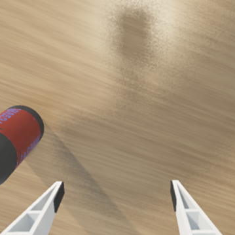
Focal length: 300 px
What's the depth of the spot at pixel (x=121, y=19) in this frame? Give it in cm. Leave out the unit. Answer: 33
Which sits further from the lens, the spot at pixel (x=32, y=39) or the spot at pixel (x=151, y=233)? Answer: spot at pixel (x=151, y=233)
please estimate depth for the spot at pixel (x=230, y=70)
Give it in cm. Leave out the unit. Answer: 33
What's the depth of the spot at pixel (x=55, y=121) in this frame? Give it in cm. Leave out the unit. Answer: 37
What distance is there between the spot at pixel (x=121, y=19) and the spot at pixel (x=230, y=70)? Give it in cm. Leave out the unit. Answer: 13
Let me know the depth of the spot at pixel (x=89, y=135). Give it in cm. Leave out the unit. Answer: 37
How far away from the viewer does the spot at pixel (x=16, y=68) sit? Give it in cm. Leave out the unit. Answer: 35
